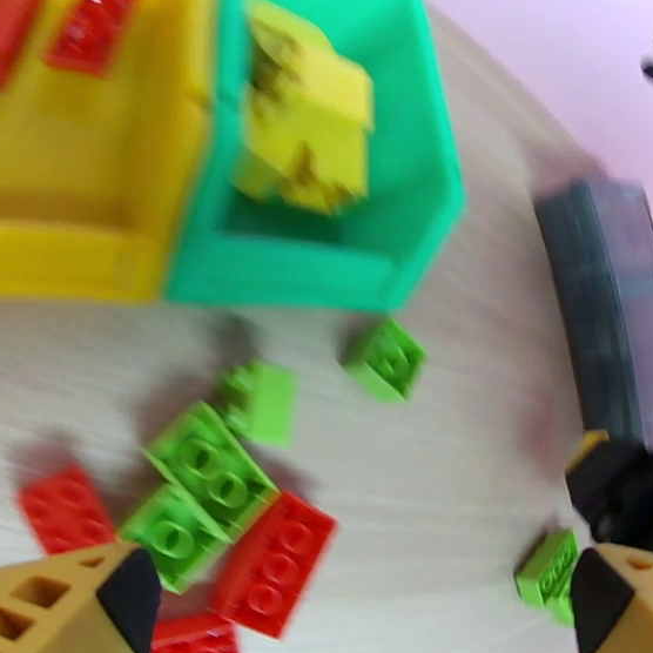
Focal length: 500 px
(1) To nudge the green brick at pixel <199, 455> with the gripper, which way should the gripper head, right or left, from the camera's view?
Solution: Left.
(2) Which vertical rule-of-thirds line is the green brick at pixel <199, 455> nearer to: left or right?
Solution: Left.
